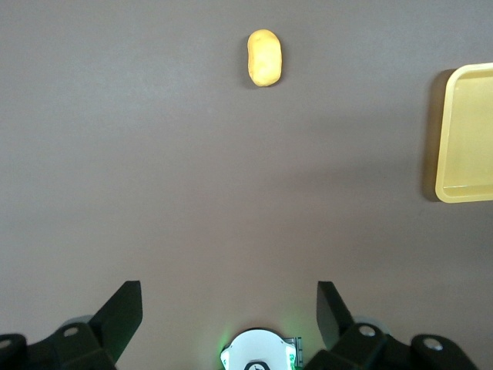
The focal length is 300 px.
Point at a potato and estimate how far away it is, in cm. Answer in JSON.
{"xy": [264, 58], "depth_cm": 50.0}
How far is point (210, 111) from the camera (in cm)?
57.4
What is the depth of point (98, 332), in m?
0.11
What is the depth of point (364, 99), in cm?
55.9
